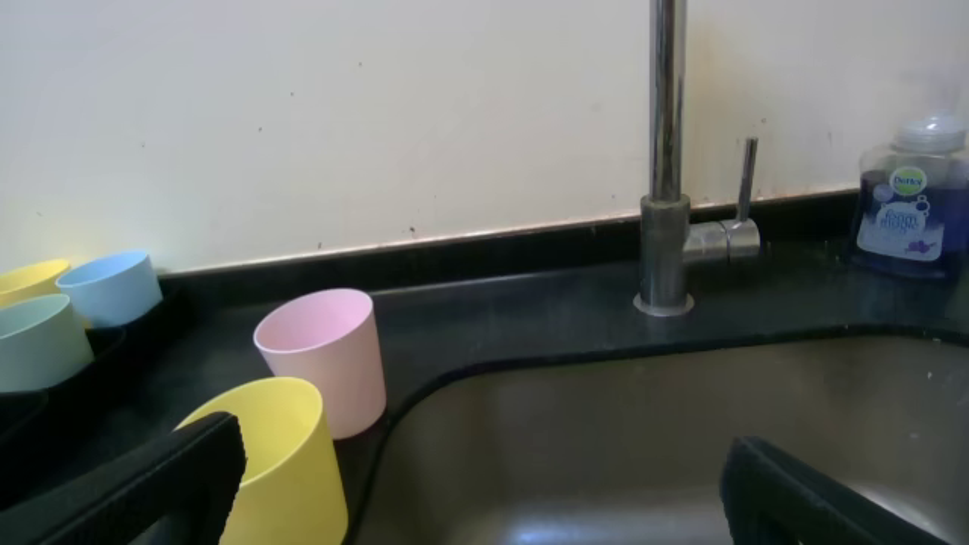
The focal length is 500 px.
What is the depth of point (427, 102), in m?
0.452
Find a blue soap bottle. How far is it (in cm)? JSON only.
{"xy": [909, 199], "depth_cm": 38.6}
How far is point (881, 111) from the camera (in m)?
0.441
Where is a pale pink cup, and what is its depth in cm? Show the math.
Pixel: (321, 356)
Endpoints: (274, 374), (380, 357)
Apparent size = √((380 - 274)² + (374 - 357)²) = 107 px
Physical size ≈ 6.8 cm
Distance from the camera = focal length · physical size / apparent size = 500 · 6.8 / 107 = 31.8 cm
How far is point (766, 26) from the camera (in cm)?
41.6
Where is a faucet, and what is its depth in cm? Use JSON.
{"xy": [665, 182], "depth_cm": 36.9}
